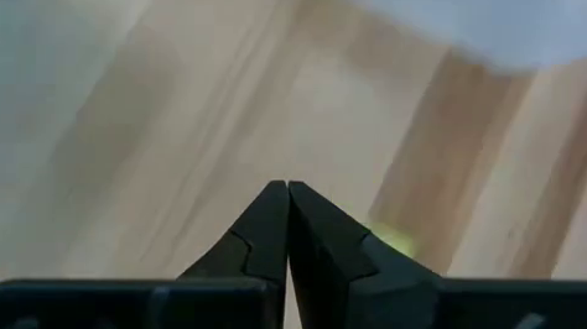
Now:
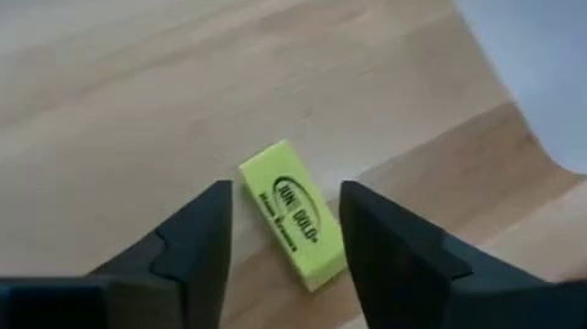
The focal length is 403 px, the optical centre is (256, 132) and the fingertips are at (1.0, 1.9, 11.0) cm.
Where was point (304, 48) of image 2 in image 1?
[280, 125]
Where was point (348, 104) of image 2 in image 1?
[338, 141]
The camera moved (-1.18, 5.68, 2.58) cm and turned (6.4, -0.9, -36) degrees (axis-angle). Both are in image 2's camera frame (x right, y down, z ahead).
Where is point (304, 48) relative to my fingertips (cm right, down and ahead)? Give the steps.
In image 1: (280, 125)
Lens distortion: small
Without the rotation = (280, 125) rotated by (-6.4, 0.9, 36) degrees = (272, 185)
Disparity in y = 185 - 48 = 137 px
Pixels from centre = 185 - 132 = 53 px
Depth = (focal length × move down - pixels from centre × move ahead) / disparity = (403 × 5.68 - 53 × 2.58) / 137 = (2289.04 - 136.74) / 137 = 2152.3 / 137 = 15.7 cm
Right of the camera = (x - centre x) × depth / focal length = (304 - 256) × 15.7 / 403 = 1.9 cm
Down from the camera = (y - centre y) × depth / focal length = (48 - 132) × 15.7 / 403 = -3.3 cm
Offset = (right, down, depth) - fingertips = (1.9, -3.3, 15.7) - (1.0, 1.9, 11.0) = (0.9, -5.2, 4.7) cm
Between the fingers? no
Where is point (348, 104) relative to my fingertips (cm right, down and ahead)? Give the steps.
In image 1: (338, 141)
Lens distortion: small
Without the rotation = (338, 141) rotated by (-6.4, 0.9, 36) degrees = (310, 233)
Disparity in y = 233 - 104 = 129 px
Pixels from centre = 233 - 132 = 101 px
Depth = (focal length × move down - pixels from centre × move ahead) / disparity = (403 × 5.68 - 101 × 2.58) / 129 = (2289.04 - 260.58) / 129 = 2028.46 / 129 = 15.7 cm
Right of the camera = (x - centre x) × depth / focal length = (348 - 256) × 15.7 / 403 = 3.6 cm
Down from the camera = (y - centre y) × depth / focal length = (104 - 132) × 15.7 / 403 = -1.1 cm
Offset = (right, down, depth) - fingertips = (3.6, -1.1, 15.7) - (1.0, 1.9, 11.0) = (2.6, -3.0, 4.7) cm
Between the fingers? no
